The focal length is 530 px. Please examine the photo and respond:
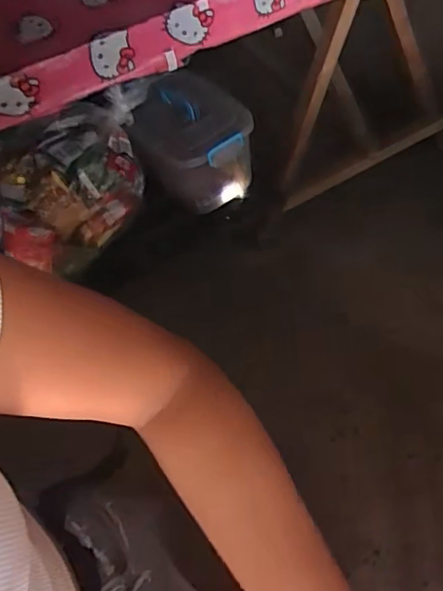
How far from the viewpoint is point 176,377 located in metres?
0.335

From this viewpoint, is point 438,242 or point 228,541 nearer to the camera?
point 228,541

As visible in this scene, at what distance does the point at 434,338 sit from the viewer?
1.608 metres

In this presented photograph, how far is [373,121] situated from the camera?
4.791 feet

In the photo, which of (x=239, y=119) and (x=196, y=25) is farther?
(x=239, y=119)

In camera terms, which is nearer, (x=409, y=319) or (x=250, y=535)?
(x=250, y=535)

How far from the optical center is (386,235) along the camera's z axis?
170.2 cm

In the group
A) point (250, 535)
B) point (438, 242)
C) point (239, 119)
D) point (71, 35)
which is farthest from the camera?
point (438, 242)

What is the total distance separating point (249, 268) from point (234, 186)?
0.489m

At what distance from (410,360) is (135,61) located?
1.195 meters

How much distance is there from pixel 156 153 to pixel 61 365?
110.0cm

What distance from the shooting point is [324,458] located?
4.247ft

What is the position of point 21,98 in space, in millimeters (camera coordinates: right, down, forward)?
(-298, -300, 873)

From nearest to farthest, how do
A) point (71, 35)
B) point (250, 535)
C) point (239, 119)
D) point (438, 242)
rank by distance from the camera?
1. point (250, 535)
2. point (71, 35)
3. point (239, 119)
4. point (438, 242)

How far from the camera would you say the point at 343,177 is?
5.102ft

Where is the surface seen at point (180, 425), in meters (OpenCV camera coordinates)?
(-0.024, 0.081, 0.336)

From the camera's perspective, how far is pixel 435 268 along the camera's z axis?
1.608 m

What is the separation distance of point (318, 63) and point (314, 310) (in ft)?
2.507

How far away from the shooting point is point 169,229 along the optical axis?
137.3cm

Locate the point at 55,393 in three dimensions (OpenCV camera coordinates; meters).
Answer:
(-0.082, 0.050, 0.283)

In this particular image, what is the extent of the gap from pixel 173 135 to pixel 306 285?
70.3 cm

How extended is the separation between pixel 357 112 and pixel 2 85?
0.955 meters

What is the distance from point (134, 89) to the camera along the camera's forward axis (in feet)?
4.065
